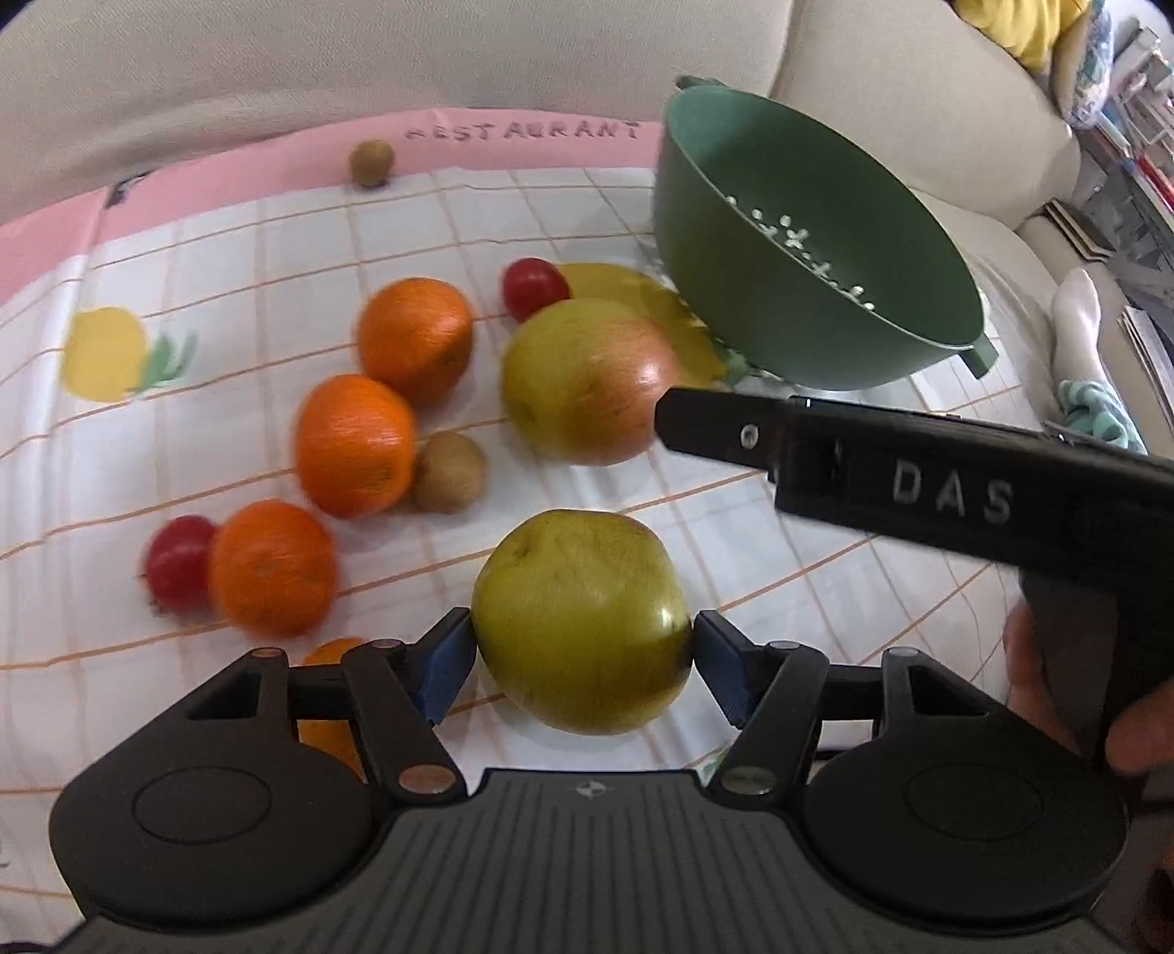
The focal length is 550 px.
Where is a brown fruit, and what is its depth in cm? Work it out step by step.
Location: (450, 465)
Edge pixels: (444, 513), (457, 433)
Span in the image = sqrt((457 - 444)^2 + (513 - 433)^2) = 81 px
Physical span: about 2.7 cm
Distance from the camera = focal length * physical span / span in the image = 550 * 2.7 / 81 = 18.3 cm
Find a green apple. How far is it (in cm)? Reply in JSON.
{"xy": [580, 614], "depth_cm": 12.2}
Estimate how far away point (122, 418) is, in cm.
16.2
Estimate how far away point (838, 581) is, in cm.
22.9
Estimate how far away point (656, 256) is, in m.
0.28
